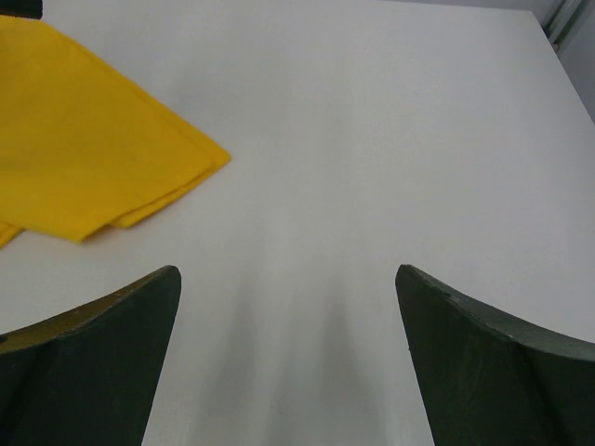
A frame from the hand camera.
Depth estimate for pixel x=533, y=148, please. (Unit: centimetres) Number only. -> 31.0
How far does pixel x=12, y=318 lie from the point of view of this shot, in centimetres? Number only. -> 21.5
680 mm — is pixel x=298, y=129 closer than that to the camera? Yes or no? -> Yes
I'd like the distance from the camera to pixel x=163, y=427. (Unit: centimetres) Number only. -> 18.8
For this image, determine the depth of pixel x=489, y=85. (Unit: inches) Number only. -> 13.9
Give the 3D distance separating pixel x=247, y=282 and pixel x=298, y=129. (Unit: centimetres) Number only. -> 14.4
